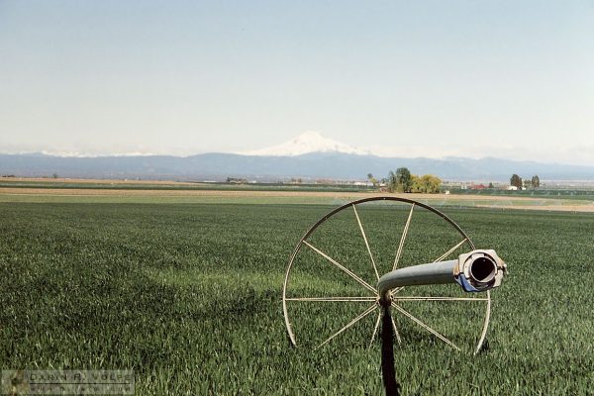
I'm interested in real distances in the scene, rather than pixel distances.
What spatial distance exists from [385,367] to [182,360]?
287cm

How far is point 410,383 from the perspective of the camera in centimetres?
739

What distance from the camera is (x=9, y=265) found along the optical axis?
18453mm

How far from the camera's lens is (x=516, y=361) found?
27.9 ft

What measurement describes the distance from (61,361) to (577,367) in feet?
24.0

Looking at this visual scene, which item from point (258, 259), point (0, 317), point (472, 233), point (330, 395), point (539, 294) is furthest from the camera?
point (472, 233)

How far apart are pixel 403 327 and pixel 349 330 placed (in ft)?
3.57

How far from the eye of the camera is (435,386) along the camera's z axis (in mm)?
7320

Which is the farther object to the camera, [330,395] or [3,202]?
[3,202]

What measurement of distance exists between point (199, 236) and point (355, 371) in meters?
25.5

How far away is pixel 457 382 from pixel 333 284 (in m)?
8.48

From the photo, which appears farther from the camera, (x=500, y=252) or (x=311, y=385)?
(x=500, y=252)

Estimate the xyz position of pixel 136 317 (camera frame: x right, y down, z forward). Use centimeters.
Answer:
(-303, 225, 1118)

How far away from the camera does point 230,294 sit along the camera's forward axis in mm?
13734

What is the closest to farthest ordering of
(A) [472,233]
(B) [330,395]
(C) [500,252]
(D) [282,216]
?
1. (B) [330,395]
2. (C) [500,252]
3. (A) [472,233]
4. (D) [282,216]

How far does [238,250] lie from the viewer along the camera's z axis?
2470cm

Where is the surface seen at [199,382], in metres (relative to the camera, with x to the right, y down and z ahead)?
(-1.22, 2.30, 7.41)

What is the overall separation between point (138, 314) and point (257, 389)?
193 inches

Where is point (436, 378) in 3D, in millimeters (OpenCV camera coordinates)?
(1755, 2279, 7488)

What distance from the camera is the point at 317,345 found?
9.34m

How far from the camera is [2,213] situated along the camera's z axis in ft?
175

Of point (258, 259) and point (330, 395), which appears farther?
point (258, 259)

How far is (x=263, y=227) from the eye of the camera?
41.8 meters
